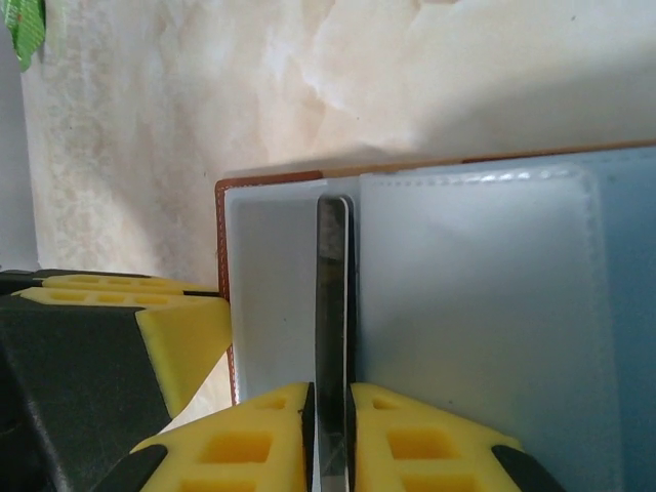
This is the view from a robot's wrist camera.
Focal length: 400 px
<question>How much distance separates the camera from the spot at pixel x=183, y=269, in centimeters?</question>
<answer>18.7</answer>
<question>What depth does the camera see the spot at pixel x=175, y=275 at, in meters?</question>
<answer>0.196</answer>
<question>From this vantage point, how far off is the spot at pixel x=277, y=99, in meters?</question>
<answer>0.123</answer>
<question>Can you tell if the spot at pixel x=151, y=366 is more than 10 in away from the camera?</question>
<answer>Nope.</answer>
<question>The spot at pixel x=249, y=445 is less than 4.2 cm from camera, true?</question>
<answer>Nope.</answer>
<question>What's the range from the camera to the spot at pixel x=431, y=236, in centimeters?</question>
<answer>7.8</answer>
